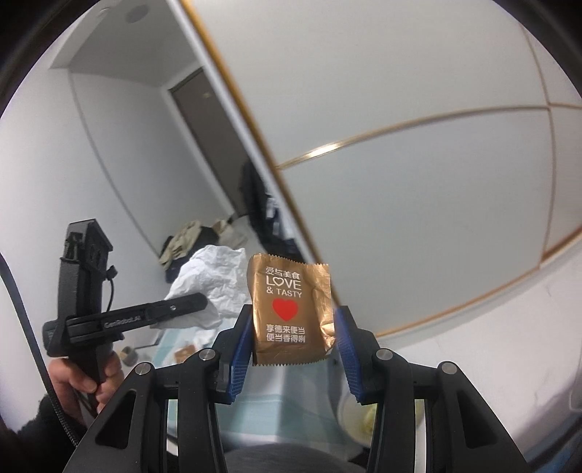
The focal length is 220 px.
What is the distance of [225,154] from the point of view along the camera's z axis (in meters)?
2.423

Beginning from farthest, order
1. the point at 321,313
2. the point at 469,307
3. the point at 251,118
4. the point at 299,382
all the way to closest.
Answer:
the point at 469,307 > the point at 299,382 > the point at 251,118 > the point at 321,313

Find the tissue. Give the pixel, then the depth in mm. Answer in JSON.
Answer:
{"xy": [211, 280], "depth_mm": 220}

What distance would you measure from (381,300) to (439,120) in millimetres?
455

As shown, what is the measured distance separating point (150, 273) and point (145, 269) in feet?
0.173

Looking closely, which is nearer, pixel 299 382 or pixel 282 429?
pixel 282 429

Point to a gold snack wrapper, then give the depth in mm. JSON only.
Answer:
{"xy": [291, 309], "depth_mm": 116}

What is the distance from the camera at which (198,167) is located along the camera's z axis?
7.835 feet

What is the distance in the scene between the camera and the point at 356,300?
560mm

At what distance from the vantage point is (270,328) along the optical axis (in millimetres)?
105

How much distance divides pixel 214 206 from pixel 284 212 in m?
2.364

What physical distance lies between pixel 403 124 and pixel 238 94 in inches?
11.58

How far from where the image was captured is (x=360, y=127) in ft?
1.093

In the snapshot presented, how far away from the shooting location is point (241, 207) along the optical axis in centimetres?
280.7

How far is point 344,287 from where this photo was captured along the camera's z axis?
536 millimetres

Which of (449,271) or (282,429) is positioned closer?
(282,429)

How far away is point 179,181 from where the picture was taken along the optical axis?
1.983 metres

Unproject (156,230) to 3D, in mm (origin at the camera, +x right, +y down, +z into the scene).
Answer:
(-1123, -178, 1552)

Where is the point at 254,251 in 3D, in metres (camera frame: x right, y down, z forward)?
(-0.340, -0.002, 1.812)
